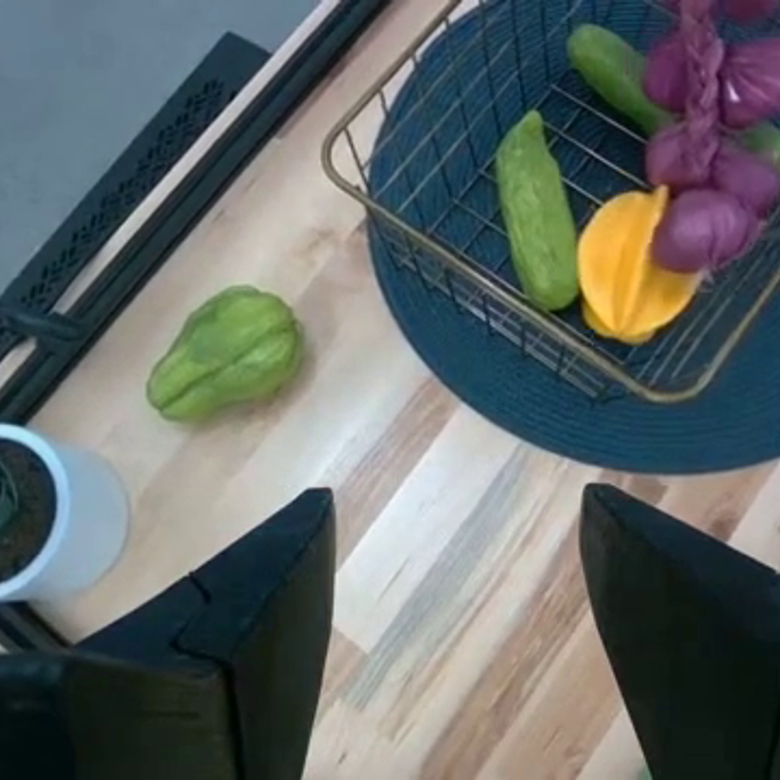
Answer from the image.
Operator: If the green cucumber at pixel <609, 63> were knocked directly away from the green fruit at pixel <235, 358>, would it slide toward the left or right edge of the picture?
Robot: right
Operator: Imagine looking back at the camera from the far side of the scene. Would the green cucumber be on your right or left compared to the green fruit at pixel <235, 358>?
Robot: left
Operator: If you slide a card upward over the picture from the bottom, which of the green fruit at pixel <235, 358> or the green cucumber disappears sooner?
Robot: the green fruit
